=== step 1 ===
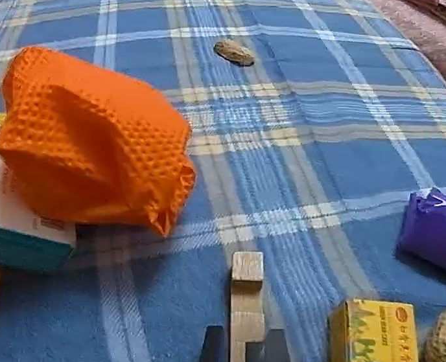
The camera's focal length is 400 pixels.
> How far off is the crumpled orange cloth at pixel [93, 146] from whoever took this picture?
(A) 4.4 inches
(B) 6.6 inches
(A)
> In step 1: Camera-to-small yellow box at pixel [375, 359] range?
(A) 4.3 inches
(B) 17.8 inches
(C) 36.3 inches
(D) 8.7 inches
(A)
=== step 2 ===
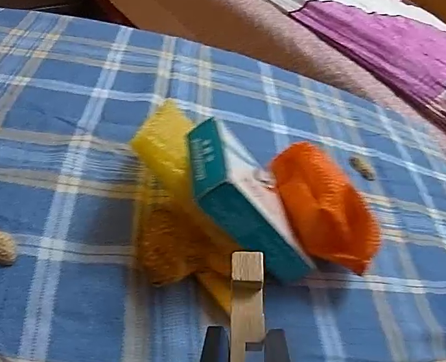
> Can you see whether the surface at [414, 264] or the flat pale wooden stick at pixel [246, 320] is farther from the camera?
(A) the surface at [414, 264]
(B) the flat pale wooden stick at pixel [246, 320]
(A)
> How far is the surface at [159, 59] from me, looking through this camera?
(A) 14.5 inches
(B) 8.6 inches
(A)
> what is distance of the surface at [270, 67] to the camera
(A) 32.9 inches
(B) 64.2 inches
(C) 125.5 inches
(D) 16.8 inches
(D)
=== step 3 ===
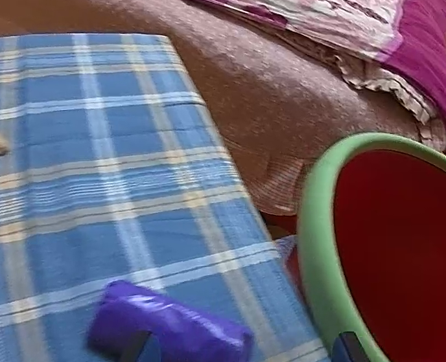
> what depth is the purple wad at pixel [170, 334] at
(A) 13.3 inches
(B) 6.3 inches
(B)
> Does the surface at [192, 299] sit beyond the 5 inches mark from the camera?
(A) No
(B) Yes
(B)
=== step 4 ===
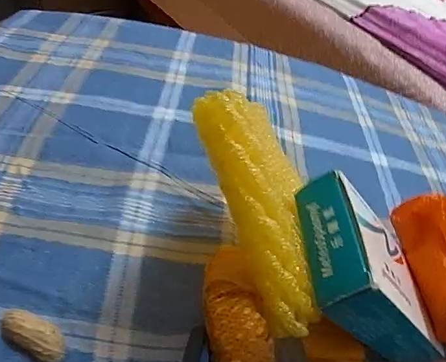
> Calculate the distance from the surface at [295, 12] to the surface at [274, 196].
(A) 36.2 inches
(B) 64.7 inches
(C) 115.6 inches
(A)
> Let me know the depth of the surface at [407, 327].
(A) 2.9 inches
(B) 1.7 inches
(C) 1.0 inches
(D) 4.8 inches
(D)
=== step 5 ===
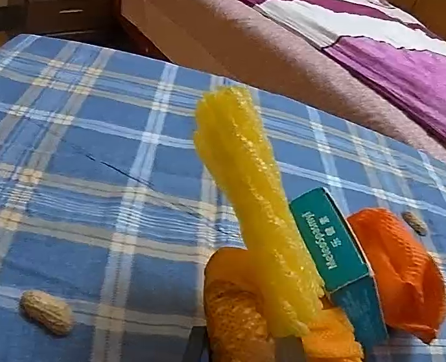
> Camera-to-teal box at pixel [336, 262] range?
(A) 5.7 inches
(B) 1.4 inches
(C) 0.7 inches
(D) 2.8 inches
(A)
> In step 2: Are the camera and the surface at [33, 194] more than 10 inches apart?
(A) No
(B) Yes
(A)
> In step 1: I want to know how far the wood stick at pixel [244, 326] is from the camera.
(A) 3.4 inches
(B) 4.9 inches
(B)
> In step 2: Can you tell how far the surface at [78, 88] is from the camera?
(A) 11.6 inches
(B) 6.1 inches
(A)
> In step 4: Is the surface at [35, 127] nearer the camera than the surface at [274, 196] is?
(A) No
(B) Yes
(A)
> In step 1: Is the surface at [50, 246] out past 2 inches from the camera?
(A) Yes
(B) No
(A)
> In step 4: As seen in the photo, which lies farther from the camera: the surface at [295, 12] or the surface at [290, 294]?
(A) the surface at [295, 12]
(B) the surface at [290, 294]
(A)
